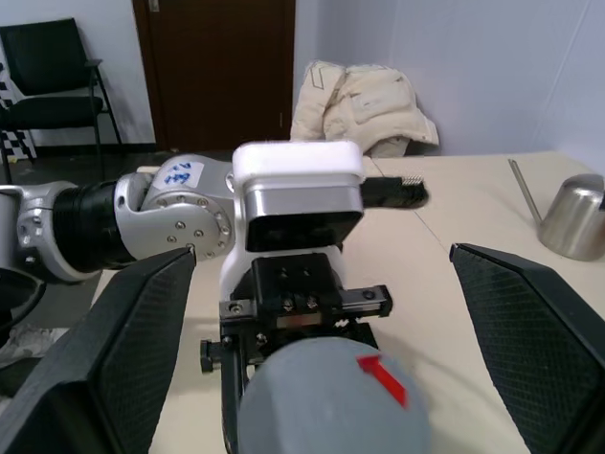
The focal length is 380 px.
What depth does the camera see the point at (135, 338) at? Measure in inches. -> Approximately 2.6 inches.
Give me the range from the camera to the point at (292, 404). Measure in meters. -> 0.096 meters from the camera.
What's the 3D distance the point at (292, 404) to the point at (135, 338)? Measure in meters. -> They're about 0.048 meters apart.
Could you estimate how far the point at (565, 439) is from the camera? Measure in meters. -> Depth: 0.063 meters.
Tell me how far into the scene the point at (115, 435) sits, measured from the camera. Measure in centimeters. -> 6.0 centimeters from the camera.
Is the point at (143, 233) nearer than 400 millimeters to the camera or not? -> Yep
